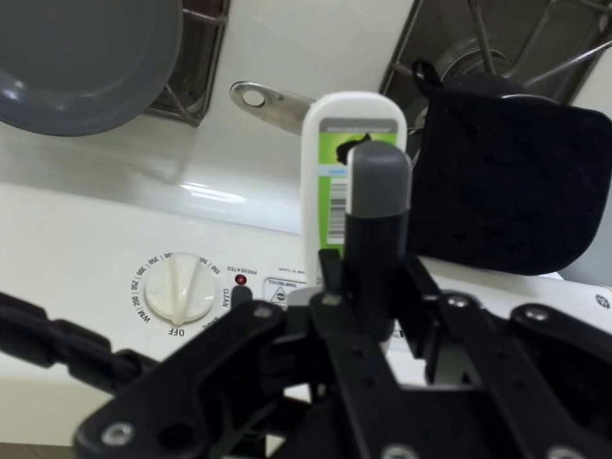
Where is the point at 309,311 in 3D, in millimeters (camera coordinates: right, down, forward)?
(1, 22, 125)

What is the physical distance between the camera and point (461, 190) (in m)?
0.396

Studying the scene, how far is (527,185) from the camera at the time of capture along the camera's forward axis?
0.393 m

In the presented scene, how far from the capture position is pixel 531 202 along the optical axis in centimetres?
39.8

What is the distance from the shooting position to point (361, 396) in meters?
0.083

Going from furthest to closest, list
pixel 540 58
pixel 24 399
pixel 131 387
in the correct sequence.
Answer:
pixel 540 58 → pixel 24 399 → pixel 131 387

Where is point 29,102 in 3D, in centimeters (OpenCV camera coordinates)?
(-23.3, -10.7, 38.3)

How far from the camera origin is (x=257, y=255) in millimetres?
383

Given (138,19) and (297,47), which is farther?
(297,47)

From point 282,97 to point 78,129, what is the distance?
0.182 m

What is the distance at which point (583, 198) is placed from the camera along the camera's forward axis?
15.70 inches

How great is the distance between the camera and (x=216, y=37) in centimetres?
44.0

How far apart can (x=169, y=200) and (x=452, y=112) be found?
0.970 ft

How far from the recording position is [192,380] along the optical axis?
9.3cm

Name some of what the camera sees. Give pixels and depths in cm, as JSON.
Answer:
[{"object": "brush", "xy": [331, 204], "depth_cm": 17.2}, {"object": "handle", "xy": [282, 108], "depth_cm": 33.3}]

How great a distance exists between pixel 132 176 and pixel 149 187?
0.021m

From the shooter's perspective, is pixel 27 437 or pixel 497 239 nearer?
pixel 27 437

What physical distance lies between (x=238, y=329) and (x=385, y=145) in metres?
0.074
